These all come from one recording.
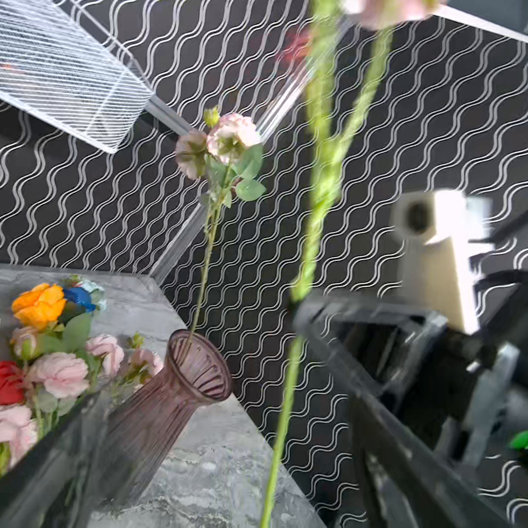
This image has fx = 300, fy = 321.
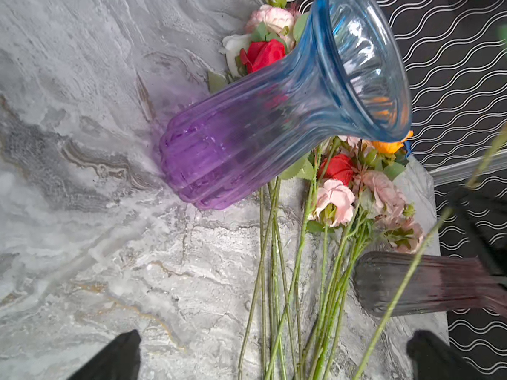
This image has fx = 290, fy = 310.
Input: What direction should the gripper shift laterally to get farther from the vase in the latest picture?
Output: Left
